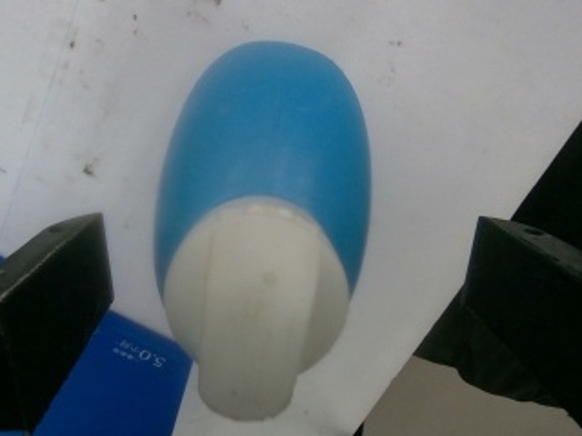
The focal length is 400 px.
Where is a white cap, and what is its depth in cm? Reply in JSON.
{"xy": [257, 289], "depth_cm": 6.3}
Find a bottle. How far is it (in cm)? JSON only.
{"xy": [264, 204], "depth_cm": 7.1}
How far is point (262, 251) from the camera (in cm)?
6.4
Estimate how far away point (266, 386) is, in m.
0.067
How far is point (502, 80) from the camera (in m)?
0.232
